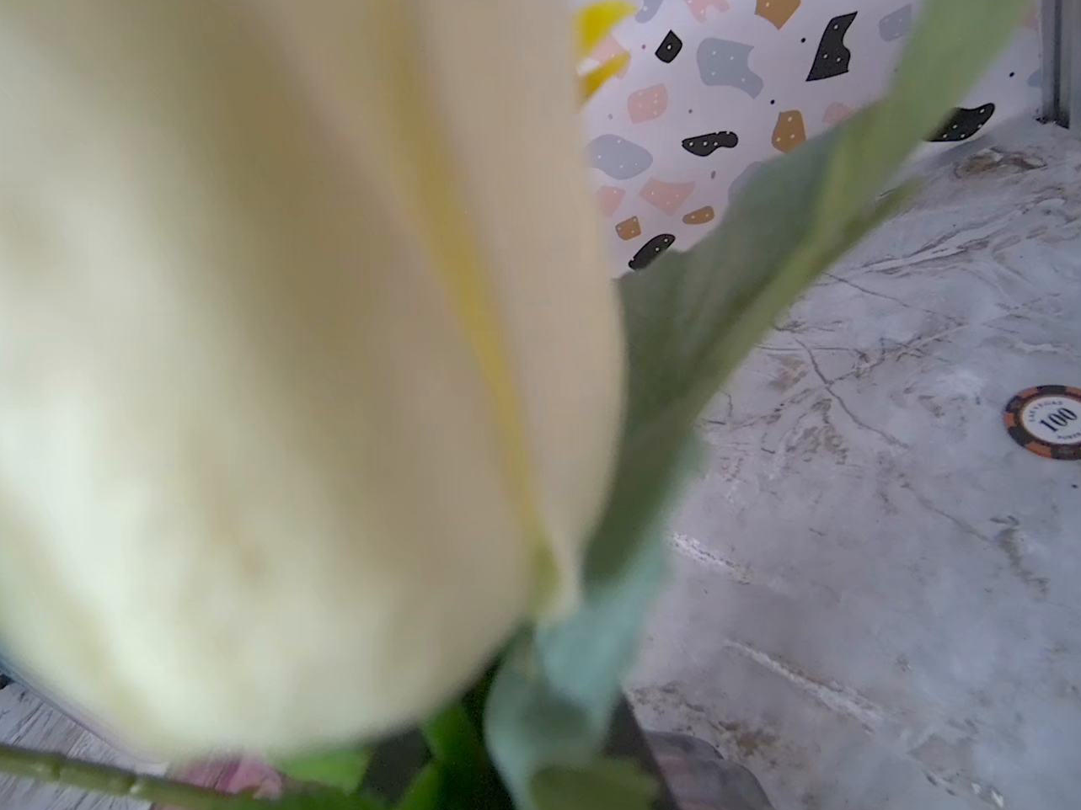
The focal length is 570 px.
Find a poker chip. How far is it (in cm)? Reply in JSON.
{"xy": [1061, 422], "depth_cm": 27.2}
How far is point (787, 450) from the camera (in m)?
0.337
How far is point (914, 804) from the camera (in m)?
0.216
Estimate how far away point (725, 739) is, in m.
0.259
